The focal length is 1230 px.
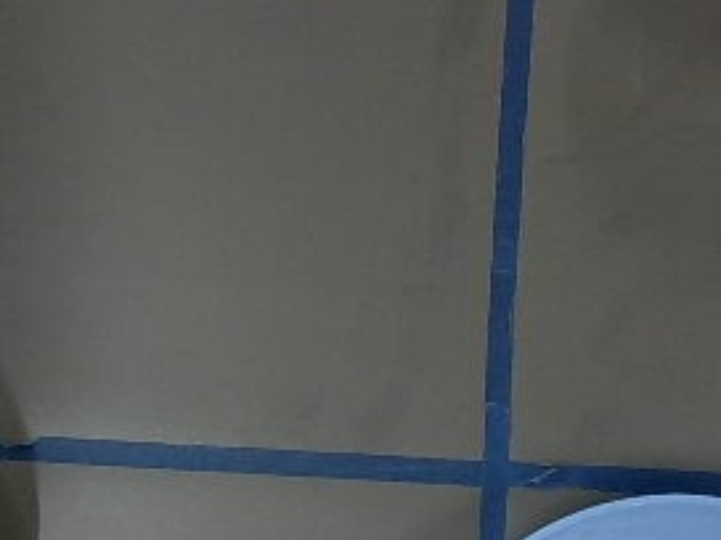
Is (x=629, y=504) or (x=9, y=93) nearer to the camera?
(x=629, y=504)

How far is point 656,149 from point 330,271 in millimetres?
132

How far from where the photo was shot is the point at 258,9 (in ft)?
1.58

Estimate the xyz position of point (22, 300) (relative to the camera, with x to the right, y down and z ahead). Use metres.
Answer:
(-0.130, 0.012, 0.483)

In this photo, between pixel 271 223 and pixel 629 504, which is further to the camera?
pixel 271 223

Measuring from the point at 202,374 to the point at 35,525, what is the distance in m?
0.09

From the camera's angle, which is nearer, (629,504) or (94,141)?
(629,504)

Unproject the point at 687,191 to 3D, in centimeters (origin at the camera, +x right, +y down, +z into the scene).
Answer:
(12.4, -3.0, 46.7)

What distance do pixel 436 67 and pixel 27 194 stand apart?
0.536 ft

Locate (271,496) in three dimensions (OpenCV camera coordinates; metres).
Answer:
(-0.034, 0.087, 0.473)

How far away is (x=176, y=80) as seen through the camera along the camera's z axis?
1.584 ft

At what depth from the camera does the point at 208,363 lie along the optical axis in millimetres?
477

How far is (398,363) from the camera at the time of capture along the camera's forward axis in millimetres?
472

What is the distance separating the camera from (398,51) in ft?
1.56

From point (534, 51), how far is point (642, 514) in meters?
0.18

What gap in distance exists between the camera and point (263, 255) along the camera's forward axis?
18.79 inches

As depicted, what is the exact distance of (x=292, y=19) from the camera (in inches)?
18.92

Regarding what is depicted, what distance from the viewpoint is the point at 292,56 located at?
480mm

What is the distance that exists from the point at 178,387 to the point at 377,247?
0.307ft

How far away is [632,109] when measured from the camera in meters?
0.47

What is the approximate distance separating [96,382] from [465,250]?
0.494ft
